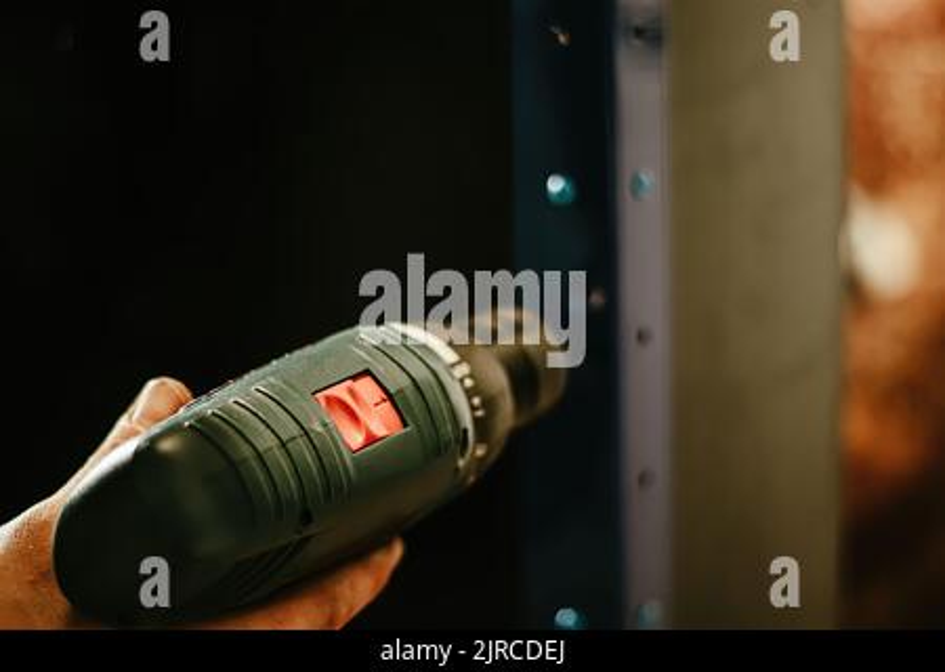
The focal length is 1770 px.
Edge to edge, the cordless screwdriver spans 65 mm.
